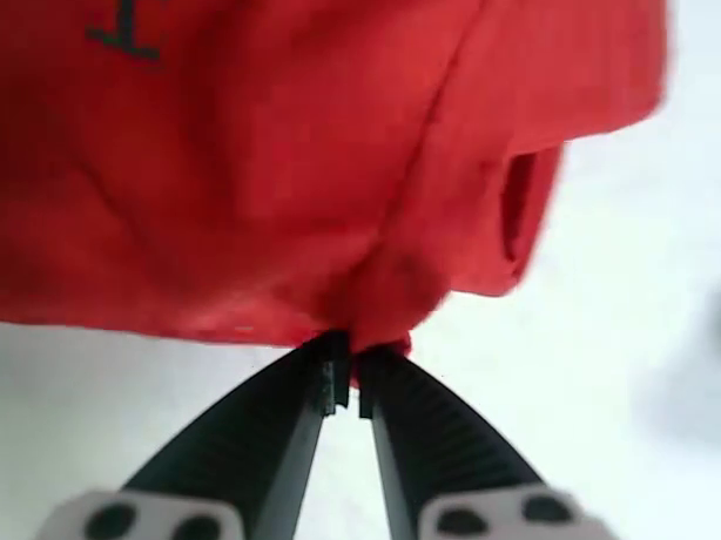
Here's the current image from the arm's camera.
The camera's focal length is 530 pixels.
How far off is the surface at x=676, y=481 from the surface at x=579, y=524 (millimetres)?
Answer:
approximately 140 mm
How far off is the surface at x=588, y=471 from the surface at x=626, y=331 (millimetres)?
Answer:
approximately 56 mm
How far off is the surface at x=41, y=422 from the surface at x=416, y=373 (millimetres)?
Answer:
approximately 141 mm
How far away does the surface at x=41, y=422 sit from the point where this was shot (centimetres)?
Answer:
approximately 18.5 cm
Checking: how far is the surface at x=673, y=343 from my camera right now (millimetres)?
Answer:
approximately 159 mm
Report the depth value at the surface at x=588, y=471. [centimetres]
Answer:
approximately 18.1 cm
